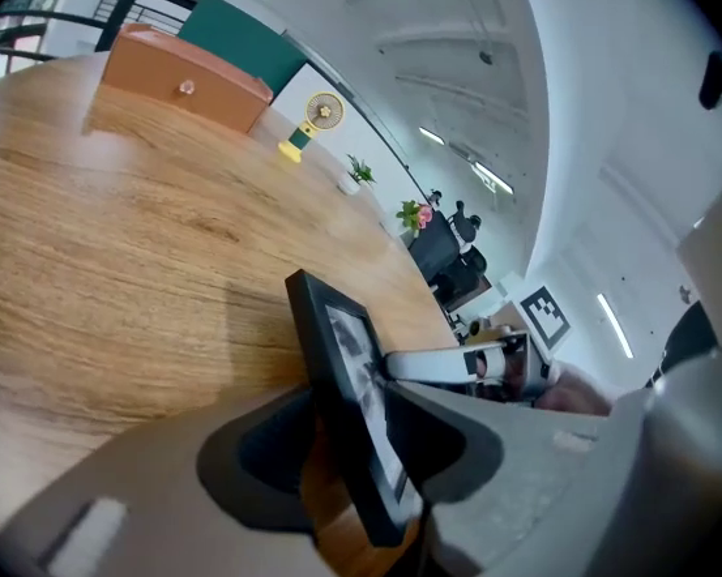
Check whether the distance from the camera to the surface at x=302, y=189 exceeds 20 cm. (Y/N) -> Y
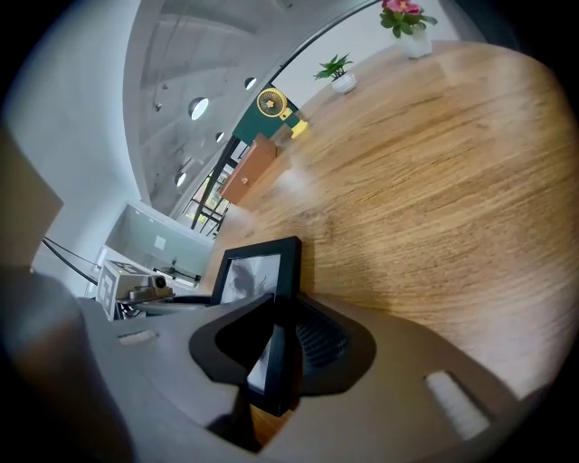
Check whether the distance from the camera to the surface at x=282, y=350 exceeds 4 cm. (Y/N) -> Y
